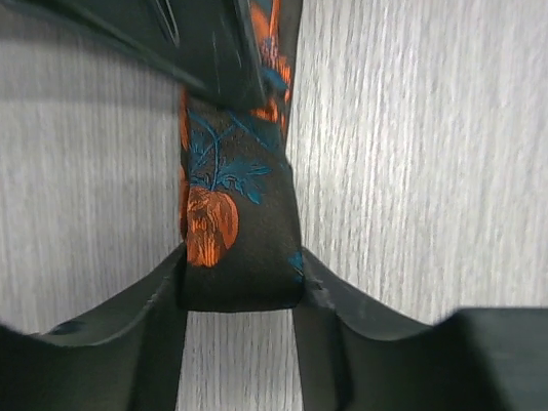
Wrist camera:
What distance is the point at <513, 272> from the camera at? Maybe 17.3 cm.
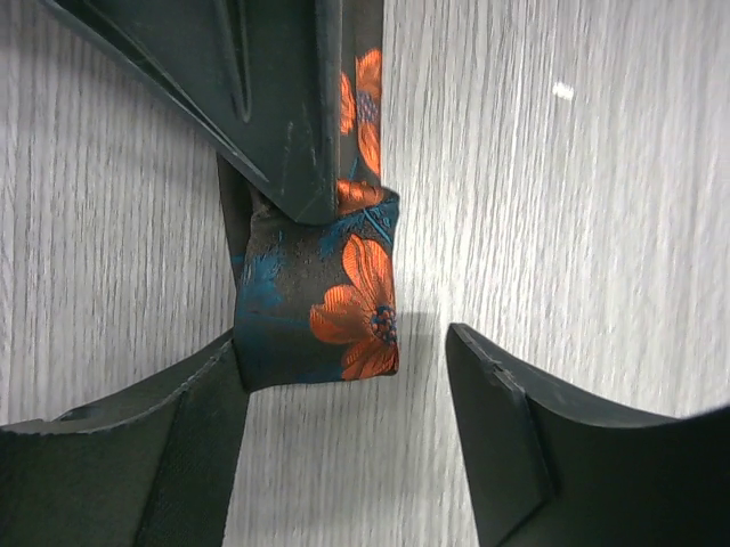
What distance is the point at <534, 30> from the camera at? Maybe 16.9 cm.
